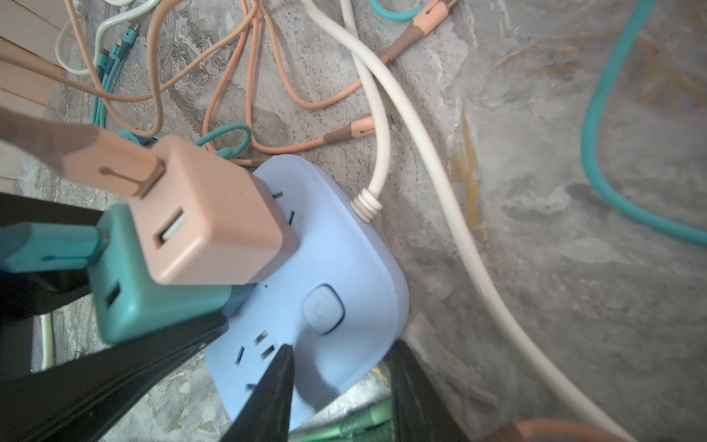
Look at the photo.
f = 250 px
Where would the button be in the camera's coordinate system (x right, y down, z forward)? Give x, y, z in centimeters.
Answer: (-0.5, 3.4, 9.7)
Where in 3D space is the teal plug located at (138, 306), relative to the camera? Use the camera axes x right, y down, z forward and give the answer in centimeters.
Answer: (-5.6, 2.4, 7.0)
